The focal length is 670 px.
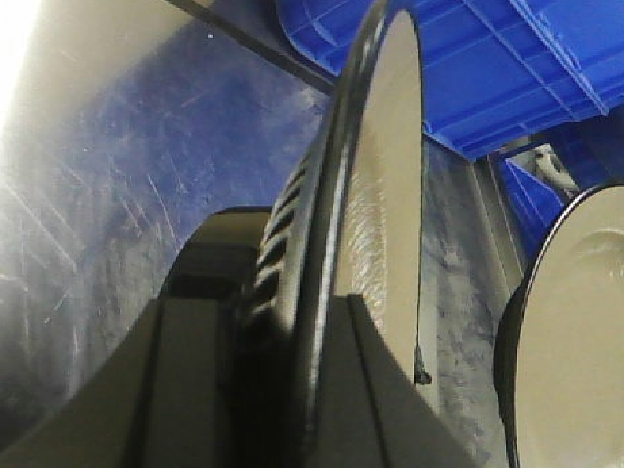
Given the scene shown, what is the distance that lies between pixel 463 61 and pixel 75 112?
0.417 metres

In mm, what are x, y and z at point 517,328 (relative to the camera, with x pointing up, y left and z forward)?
(-45, -99, 343)

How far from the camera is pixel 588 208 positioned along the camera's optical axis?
35.5 centimetres

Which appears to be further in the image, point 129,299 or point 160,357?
point 129,299

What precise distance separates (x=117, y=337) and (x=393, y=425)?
0.260m

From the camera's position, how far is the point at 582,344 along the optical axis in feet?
1.220

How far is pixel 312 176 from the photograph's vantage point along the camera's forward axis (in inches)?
4.18

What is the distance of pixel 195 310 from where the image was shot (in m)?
0.099

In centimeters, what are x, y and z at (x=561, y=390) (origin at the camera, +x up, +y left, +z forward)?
(-7.7, -12.3, 35.6)

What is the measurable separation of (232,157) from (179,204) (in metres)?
0.072

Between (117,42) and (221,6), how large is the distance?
0.435ft

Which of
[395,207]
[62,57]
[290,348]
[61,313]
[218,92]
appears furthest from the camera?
[218,92]

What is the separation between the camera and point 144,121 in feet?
1.247

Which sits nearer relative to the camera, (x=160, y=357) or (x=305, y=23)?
(x=160, y=357)

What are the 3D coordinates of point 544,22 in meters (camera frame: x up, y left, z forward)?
(0.186, -0.203, 0.595)

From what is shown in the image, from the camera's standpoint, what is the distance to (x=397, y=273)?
0.785ft

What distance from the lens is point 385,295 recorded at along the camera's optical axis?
23.2 cm

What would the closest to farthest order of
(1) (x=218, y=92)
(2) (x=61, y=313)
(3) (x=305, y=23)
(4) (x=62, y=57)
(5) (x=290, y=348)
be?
(5) (x=290, y=348) < (2) (x=61, y=313) < (4) (x=62, y=57) < (1) (x=218, y=92) < (3) (x=305, y=23)

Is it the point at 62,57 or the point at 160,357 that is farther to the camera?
the point at 62,57

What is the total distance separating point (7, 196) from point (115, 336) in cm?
8.3

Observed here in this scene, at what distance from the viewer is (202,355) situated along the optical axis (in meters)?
0.090

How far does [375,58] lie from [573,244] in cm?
27.2

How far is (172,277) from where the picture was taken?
12.7cm
